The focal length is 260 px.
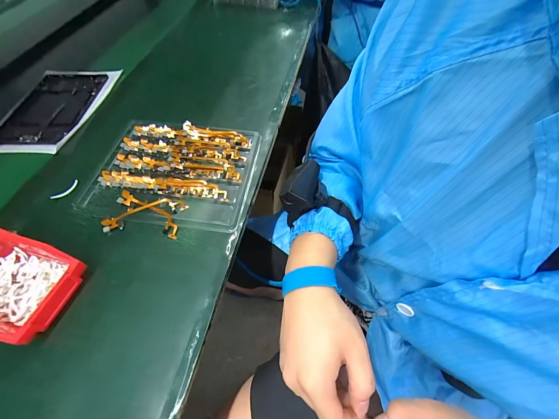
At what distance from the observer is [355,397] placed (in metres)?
0.219

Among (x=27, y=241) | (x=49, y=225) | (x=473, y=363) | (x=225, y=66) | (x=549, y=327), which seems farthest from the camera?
(x=225, y=66)

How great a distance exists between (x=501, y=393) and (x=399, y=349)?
0.499 feet

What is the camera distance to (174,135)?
20.68 inches

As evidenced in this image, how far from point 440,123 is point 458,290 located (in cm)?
14.1

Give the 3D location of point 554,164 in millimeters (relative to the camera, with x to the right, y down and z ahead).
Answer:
(156, -26, 150)

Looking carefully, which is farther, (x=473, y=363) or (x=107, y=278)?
(x=107, y=278)

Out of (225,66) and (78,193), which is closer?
(78,193)

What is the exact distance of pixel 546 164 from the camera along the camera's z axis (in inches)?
6.06

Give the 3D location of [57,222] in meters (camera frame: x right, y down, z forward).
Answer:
(-0.365, 0.021, 0.434)

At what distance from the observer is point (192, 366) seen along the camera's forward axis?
1.033ft

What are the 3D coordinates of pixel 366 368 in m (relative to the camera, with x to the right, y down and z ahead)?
(0.072, 0.130, 0.216)

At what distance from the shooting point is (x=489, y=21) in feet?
0.562

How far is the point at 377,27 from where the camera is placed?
0.260m

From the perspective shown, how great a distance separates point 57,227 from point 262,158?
358 millimetres

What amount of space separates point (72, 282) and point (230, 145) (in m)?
0.321

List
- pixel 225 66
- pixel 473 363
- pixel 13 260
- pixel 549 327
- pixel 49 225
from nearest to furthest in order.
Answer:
pixel 549 327 < pixel 473 363 < pixel 13 260 < pixel 49 225 < pixel 225 66

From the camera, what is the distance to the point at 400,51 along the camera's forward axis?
215mm

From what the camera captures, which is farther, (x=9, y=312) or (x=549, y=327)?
(x=9, y=312)

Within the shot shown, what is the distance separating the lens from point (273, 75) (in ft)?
2.223

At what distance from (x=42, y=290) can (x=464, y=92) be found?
52.0cm

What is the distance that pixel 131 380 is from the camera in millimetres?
302

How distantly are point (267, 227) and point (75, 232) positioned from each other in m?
0.344
